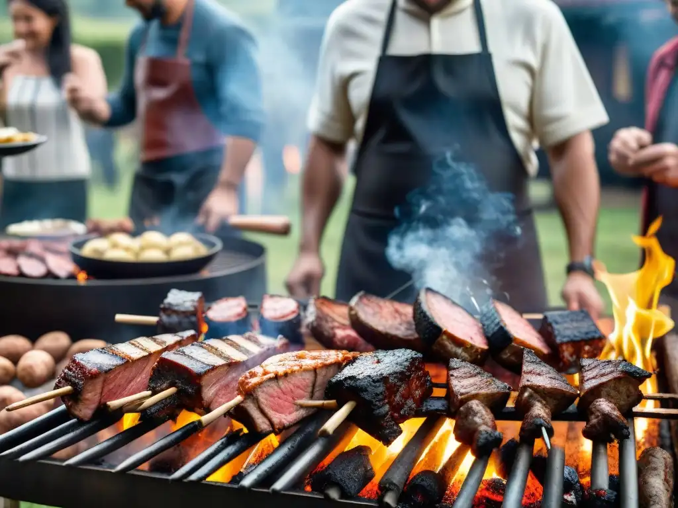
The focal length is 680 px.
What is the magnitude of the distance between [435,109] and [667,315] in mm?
1513

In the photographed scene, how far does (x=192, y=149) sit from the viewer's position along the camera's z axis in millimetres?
5426

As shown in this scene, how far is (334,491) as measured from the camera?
178 centimetres

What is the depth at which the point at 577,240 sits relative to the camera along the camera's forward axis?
352 centimetres

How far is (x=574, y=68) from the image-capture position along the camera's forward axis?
3.46m

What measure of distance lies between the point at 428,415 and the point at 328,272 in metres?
8.73

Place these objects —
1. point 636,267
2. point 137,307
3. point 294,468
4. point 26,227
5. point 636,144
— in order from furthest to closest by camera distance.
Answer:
point 636,267, point 26,227, point 636,144, point 137,307, point 294,468

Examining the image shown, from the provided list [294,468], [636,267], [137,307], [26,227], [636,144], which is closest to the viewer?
[294,468]

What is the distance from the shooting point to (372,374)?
6.64ft

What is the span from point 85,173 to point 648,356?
17.6 feet

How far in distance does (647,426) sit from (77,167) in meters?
5.45

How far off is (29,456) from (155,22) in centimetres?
434

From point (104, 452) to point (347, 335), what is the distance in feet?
3.55

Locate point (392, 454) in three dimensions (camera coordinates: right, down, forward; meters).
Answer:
(0.18, 0.68, 2.28)

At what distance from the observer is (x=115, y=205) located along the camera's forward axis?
17562mm

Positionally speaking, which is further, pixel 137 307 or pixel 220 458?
pixel 137 307

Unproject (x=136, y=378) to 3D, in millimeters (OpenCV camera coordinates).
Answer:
(-675, 413, 2252)

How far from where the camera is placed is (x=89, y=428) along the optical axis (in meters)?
2.01

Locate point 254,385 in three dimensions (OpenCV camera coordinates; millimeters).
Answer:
(-251, 393, 2014)

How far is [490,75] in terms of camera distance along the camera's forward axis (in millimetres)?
3428

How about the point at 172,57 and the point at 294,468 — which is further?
the point at 172,57

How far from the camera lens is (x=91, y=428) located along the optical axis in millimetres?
2020

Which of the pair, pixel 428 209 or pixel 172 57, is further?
pixel 172 57
